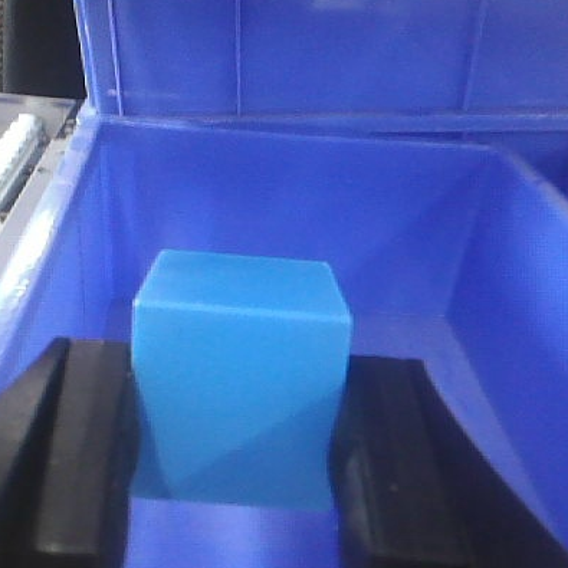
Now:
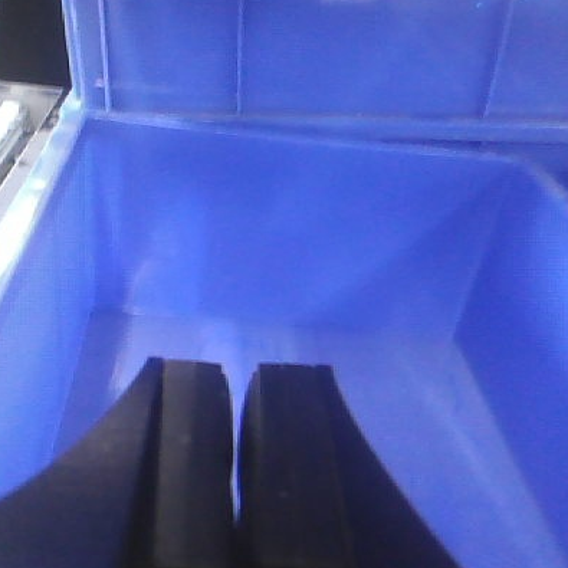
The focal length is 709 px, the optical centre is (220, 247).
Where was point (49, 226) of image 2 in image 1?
[73, 219]
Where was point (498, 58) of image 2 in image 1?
[475, 55]
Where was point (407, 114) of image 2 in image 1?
[394, 109]
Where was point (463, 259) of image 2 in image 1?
[452, 241]
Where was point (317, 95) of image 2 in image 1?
[310, 95]
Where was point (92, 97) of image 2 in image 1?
[106, 104]
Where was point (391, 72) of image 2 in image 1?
[378, 72]
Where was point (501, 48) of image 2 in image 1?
[477, 45]
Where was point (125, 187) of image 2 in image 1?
[138, 186]
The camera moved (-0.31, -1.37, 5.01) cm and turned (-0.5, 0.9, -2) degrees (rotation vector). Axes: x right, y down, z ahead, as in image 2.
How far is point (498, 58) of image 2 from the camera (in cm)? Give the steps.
In image 1: (475, 55)
Lens distortion: small
Without the rotation = (475, 55) rotated by (0.5, -0.9, 2) degrees = (470, 58)
Shift in x = 470 − 498 = -28 px
Pixels from centre = 470 − 220 = 250 px
Depth = (focal length × move right − pixels from centre × move ahead) ÷ shift = (709 × (-0.31) − 250 × 5.01) ÷ (-28) = (-219.79 − 1252.5) ÷ (-28) = -1472.29 ÷ (-28) = 52.6 cm
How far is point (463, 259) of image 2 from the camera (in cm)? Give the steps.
In image 1: (452, 241)
Lens distortion: small
Without the rotation = (452, 241) rotated by (0.5, -0.9, 2) degrees = (440, 243)
Shift in x = 440 − 463 = -23 px
Pixels from centre = 440 − 220 = 220 px
Depth = (focal length × move right − pixels from centre × move ahead) ÷ shift = (709 × (-0.31) − 220 × 5.01) ÷ (-23) = (-219.79 − 1102.2) ÷ (-23) = -1321.99 ÷ (-23) = 57.5 cm
